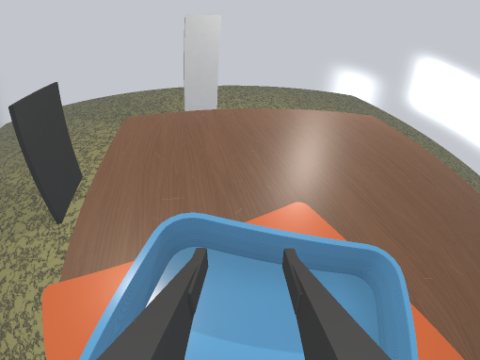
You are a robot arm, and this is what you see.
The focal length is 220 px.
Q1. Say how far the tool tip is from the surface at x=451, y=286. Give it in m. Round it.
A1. 0.27 m

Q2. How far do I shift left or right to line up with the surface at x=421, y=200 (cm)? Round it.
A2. Right 31 cm

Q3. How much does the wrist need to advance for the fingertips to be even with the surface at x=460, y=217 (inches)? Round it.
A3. 6 in

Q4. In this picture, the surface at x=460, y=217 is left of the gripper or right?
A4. Right

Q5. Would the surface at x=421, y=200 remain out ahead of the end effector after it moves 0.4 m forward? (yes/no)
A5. No

